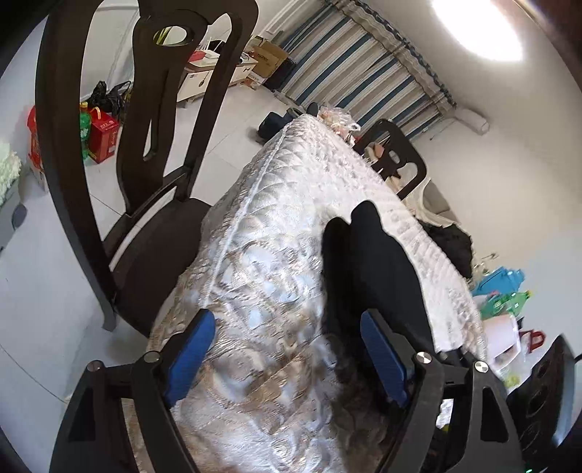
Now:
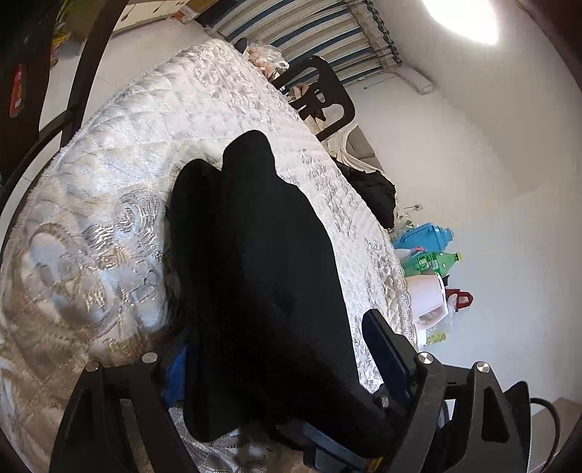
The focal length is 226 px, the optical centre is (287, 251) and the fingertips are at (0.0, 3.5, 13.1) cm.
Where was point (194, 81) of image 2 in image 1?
[312, 158]
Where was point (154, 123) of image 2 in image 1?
[302, 191]
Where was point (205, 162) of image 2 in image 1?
[341, 219]
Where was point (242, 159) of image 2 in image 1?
[361, 218]
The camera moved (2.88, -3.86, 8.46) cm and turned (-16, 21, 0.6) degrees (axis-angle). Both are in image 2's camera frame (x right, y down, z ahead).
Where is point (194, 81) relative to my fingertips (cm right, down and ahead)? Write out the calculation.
In image 1: (312, 158)
Lens distortion: too large to triangulate
Depth ≈ 17.7 cm
Right of the camera ≈ -10.1 cm
Down from the camera ≈ -18.5 cm
Offset = (right, down, depth) − fingertips = (-10.1, -18.5, 17.7) − (0.0, 3.5, 13.1) = (-10.1, -22.0, 4.6) cm
Between the fingers? no
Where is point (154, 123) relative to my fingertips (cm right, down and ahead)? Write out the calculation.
In image 1: (302, 191)
Lens distortion: too large to triangulate
Depth ≈ 12.4 cm
Right of the camera ≈ -9.7 cm
Down from the camera ≈ -9.4 cm
Offset = (right, down, depth) − fingertips = (-9.7, -9.4, 12.4) − (0.0, 3.5, 13.1) = (-9.7, -12.9, -0.7) cm
Between the fingers? no
